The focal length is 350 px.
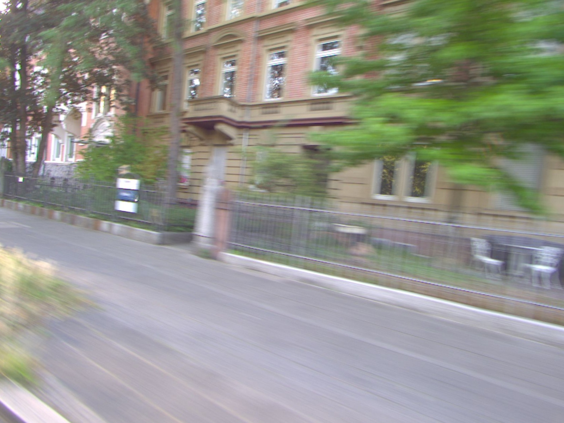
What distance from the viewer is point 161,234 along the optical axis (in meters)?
8.37

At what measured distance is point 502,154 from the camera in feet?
18.6

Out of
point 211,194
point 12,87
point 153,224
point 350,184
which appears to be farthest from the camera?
point 12,87

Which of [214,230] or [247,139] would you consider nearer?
[214,230]

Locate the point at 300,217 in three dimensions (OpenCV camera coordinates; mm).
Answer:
(359, 110, 6792)

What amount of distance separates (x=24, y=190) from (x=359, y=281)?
14.4 metres

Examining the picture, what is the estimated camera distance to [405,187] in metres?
10.9

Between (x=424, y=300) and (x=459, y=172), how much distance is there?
175cm

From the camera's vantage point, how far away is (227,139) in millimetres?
15082

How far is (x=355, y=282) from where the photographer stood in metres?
5.41

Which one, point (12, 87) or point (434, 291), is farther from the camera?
point (12, 87)

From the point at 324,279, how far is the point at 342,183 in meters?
6.73

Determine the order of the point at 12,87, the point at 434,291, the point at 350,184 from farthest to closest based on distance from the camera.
1. the point at 12,87
2. the point at 350,184
3. the point at 434,291

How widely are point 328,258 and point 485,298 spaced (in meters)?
3.13

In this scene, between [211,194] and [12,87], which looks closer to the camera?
[211,194]

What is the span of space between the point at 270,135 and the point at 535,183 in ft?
23.6

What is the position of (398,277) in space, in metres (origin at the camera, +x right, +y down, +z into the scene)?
(2.03, 1.11, 6.01)

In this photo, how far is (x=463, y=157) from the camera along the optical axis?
595 cm

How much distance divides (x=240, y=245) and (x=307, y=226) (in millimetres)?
1368

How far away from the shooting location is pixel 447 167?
5544 mm

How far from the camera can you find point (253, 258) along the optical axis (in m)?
6.69

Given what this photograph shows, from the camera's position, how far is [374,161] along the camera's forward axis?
25.5 feet

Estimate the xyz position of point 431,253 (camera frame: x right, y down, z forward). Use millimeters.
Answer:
(4296, 1175, 9955)
